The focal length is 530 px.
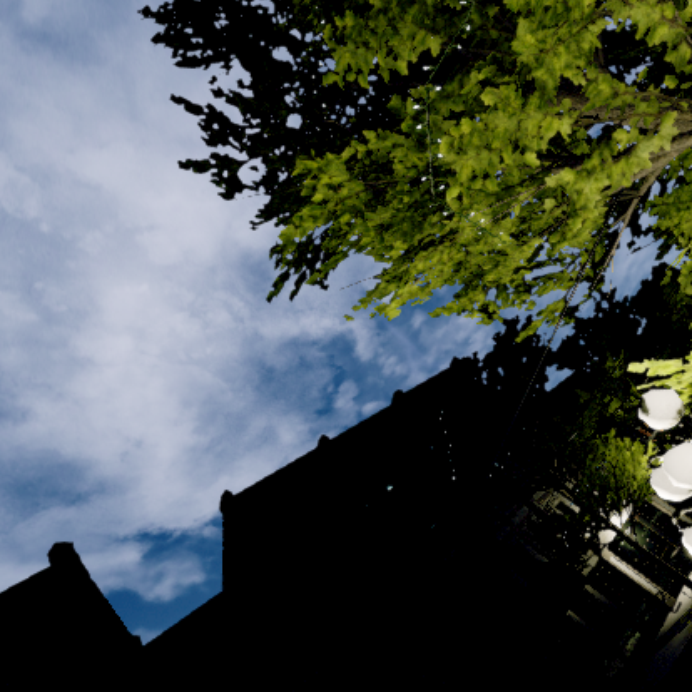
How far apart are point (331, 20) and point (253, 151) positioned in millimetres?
2235

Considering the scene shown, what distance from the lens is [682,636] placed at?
49.9ft

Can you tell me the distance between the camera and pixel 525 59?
358 centimetres

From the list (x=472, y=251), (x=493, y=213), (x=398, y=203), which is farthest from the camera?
(x=472, y=251)

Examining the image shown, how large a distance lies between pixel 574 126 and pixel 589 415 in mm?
17186

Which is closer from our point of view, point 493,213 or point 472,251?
point 493,213

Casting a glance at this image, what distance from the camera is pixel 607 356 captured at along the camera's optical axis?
964 inches

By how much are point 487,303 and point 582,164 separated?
2534 mm

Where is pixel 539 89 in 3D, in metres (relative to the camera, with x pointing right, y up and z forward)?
(1.28, 1.66, 3.62)

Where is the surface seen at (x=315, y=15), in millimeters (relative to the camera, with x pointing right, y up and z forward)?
(-250, 2920, 5089)

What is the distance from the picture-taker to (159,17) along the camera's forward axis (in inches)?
249

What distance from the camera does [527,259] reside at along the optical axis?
5440mm

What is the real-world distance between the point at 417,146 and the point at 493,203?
796mm

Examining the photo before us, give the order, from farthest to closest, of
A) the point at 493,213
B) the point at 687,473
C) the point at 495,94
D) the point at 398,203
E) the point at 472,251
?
1. the point at 472,251
2. the point at 493,213
3. the point at 398,203
4. the point at 495,94
5. the point at 687,473

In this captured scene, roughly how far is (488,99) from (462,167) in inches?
17.5

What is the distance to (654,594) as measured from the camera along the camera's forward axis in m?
19.2

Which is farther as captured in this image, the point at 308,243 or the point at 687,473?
the point at 308,243

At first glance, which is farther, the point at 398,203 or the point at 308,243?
the point at 308,243

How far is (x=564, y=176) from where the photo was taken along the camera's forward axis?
3.74 meters

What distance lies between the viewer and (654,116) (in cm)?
366

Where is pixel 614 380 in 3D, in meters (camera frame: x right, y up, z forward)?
(12.52, -1.66, 24.20)

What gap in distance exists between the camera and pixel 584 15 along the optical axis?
11.6 ft

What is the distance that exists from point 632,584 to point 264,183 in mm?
20854
